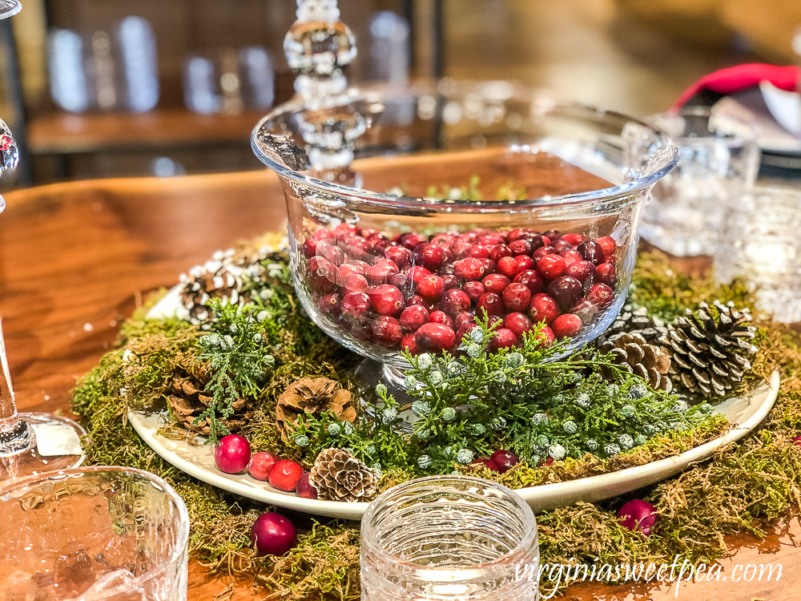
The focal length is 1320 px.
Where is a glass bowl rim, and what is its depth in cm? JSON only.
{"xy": [459, 205], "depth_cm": 62.4}
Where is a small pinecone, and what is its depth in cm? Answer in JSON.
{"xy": [710, 348], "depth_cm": 71.5}
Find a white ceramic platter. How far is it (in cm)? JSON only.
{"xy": [532, 497], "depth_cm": 62.9}
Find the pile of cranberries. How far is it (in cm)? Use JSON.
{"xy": [458, 284], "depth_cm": 67.0}
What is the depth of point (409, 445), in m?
0.66
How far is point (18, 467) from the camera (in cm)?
69.9
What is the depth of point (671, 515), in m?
0.64
